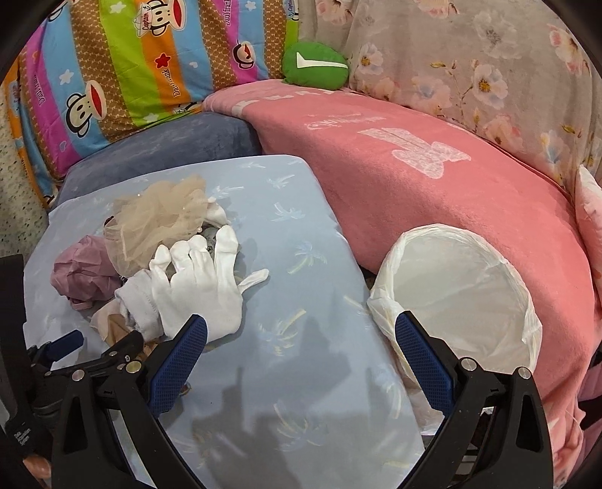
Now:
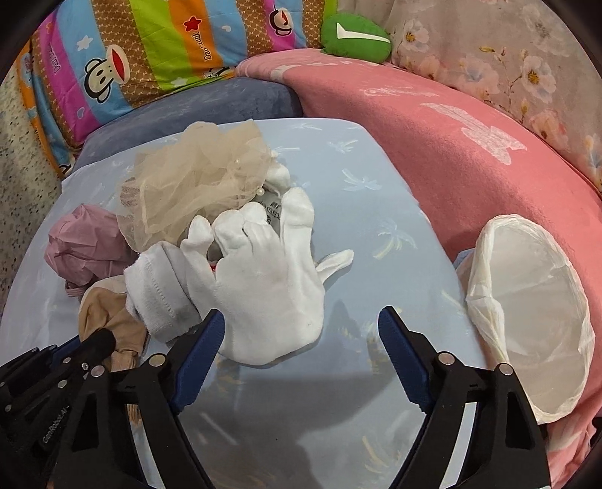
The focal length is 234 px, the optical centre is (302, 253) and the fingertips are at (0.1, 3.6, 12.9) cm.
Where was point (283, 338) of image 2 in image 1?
[211, 329]
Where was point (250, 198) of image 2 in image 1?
[194, 233]
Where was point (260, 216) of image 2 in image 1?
[202, 245]
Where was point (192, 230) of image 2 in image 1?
[157, 253]
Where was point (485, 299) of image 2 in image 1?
[381, 299]
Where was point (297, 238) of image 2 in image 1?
[225, 261]
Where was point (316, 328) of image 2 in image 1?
[235, 322]
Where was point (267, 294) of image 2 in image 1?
[202, 298]
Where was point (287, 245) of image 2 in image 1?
[218, 266]
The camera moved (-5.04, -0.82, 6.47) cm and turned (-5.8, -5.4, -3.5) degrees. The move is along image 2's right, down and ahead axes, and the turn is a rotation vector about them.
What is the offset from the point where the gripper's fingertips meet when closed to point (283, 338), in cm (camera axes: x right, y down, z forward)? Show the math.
Match in image 1: (211, 329)
Lens distortion: too large to triangulate
Depth by eye ≈ 12.7 cm
Right of the camera ≈ -1.1 cm
Down from the camera ≈ 4.9 cm
From the fingertips = (right, down, depth) − fingertips = (-1.1, 4.9, 12.7) − (0.1, 3.6, 12.9) = (-1.2, 1.3, -0.2) cm
Between the fingers? maybe
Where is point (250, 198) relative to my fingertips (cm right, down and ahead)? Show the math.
Match in image 1: (194, 233)
Lens distortion: too large to triangulate
Depth by eye ≈ 15.9 cm
Right of the camera ≈ -3.7 cm
Down from the camera ≈ -3.9 cm
From the fingertips = (right, down, depth) − fingertips = (-3.7, -3.9, 15.9) − (0.1, 3.6, 12.9) = (-3.8, -7.5, 3.0) cm
Between the fingers? no
